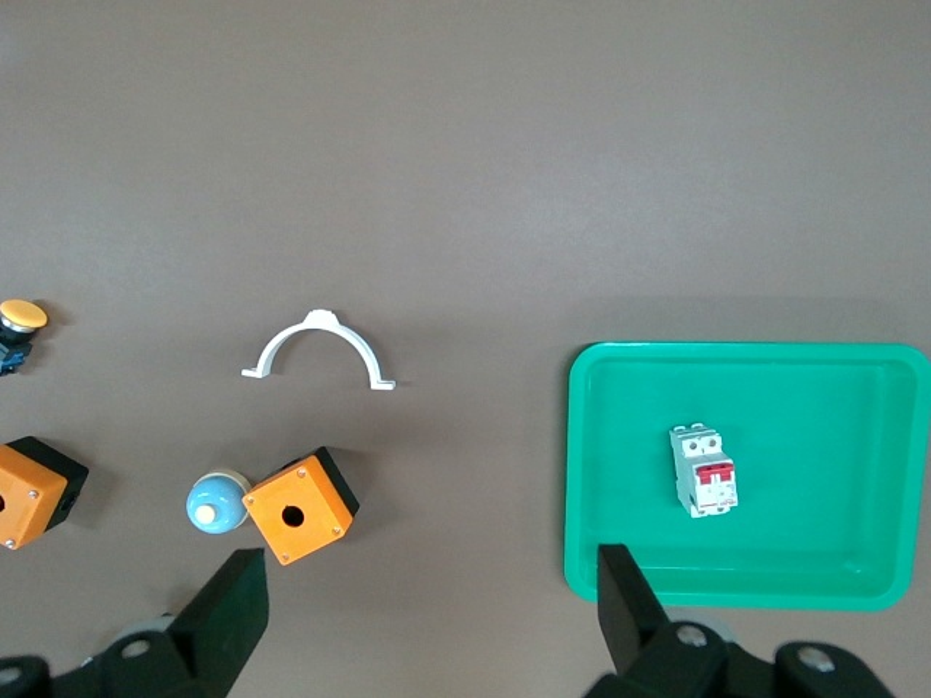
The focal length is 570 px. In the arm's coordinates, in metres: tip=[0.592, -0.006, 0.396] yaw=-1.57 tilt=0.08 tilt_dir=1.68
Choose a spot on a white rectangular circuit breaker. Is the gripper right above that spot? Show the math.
White rectangular circuit breaker: pixel (706, 479)
Where the gripper would land: (485, 361)
Error right in the image ≈ 0.198 m
Error up in the image ≈ -0.096 m
Image right, in the arm's axes = (cos(yaw), sin(yaw)) = (cos(-1.57), sin(-1.57)) = (0.001, -1.000)
Image up, in the arm's axes = (-sin(yaw), cos(yaw)) = (1.000, 0.001)
Move = error right · image right + error up · image up = 0.198 · (0.001, -1.000) + (-0.096) · (1.000, 0.001) = (-0.096, -0.198) m
Target = tip + move = (0.592, -0.006) + (-0.096, -0.198) = (0.496, -0.204) m
Distance to move = √((-0.096)² + (-0.198)²) = 0.220 m
Lined up (within 0.02 m)? 0.220 ≥ 0.02, so no
